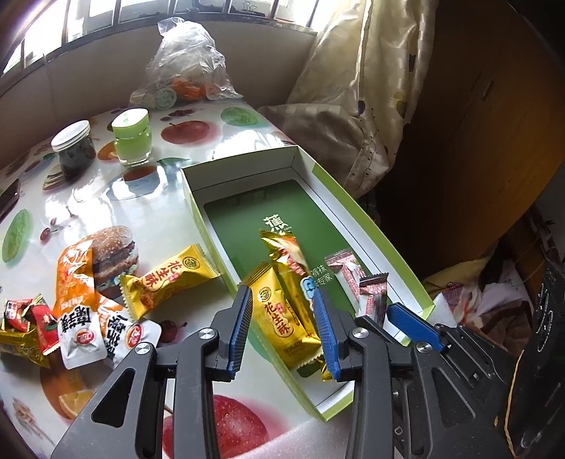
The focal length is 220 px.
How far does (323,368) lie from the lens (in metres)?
0.146

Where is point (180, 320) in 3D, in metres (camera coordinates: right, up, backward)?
(-0.078, -0.065, -0.147)

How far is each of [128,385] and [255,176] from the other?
23.6 centimetres

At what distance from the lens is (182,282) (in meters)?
0.151

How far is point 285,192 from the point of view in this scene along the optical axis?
0.818ft

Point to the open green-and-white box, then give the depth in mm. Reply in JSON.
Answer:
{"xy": [353, 226], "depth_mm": 227}

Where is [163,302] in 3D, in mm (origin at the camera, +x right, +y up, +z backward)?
(-94, -52, -151)

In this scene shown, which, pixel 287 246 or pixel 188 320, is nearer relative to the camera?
pixel 188 320

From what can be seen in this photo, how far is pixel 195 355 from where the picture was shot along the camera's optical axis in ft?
0.211

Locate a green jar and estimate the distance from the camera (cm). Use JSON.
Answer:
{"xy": [132, 138], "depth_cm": 20.4}

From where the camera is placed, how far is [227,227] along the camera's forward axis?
0.205m

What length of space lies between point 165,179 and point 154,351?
217mm

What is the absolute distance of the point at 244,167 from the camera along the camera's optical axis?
23.3 cm

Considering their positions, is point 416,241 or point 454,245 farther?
point 416,241

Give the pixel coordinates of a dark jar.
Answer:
[76,150]

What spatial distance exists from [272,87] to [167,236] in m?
0.592

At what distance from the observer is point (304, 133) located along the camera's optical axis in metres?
0.539

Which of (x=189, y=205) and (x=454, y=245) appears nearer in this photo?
(x=189, y=205)

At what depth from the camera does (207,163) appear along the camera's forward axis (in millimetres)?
203

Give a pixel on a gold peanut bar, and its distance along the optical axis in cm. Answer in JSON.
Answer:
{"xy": [283, 318], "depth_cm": 14.2}

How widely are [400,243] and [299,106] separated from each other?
27.99 inches
